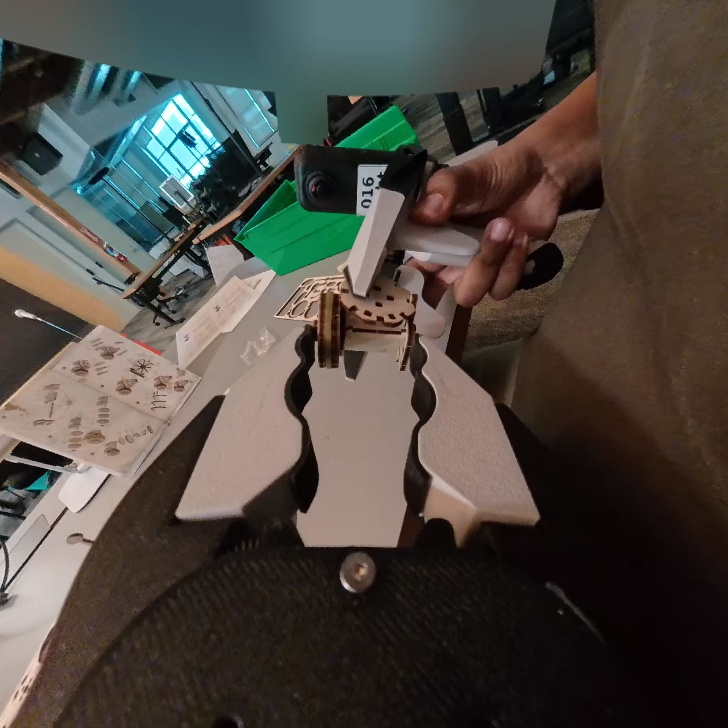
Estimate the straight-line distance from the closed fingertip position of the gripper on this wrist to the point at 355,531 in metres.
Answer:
0.134

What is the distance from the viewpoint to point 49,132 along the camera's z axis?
491.8 centimetres

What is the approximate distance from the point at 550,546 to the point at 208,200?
2832 mm

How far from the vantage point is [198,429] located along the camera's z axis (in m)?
0.082

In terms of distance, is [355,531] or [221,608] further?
[355,531]

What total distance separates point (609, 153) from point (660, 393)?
9.4 centimetres

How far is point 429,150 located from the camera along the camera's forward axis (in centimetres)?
265.9

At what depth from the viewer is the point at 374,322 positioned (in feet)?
0.419

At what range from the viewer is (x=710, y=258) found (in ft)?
0.244

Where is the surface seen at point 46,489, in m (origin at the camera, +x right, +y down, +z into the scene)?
(-2.987, 1.184, 2.877)

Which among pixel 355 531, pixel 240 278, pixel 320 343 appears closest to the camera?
pixel 320 343

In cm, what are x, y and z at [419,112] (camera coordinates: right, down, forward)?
(64.8, -292.1, 354.1)

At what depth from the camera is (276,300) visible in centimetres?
54.2

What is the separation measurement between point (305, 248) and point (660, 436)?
52.1 cm

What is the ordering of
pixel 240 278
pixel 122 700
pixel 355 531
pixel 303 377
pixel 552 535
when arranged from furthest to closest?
pixel 240 278
pixel 355 531
pixel 303 377
pixel 552 535
pixel 122 700

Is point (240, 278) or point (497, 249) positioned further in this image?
point (240, 278)

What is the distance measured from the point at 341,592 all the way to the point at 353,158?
0.847 ft

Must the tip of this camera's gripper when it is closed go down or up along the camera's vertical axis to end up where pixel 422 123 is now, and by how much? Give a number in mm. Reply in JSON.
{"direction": "up", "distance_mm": 2575}

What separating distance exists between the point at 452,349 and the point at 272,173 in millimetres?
2617

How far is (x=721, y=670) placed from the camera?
0.072 meters

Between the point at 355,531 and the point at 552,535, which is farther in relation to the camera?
the point at 355,531

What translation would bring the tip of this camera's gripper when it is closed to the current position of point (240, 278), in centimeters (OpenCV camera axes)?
(-31.6, -20.6, 63.1)

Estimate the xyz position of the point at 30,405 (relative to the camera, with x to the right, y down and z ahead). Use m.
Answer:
(-0.426, 0.053, 0.390)

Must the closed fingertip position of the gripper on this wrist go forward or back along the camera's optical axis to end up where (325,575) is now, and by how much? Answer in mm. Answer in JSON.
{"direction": "back", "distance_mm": 103}

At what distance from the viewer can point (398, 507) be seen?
0.640 ft

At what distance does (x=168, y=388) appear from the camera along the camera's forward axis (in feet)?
1.589

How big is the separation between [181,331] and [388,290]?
0.795m
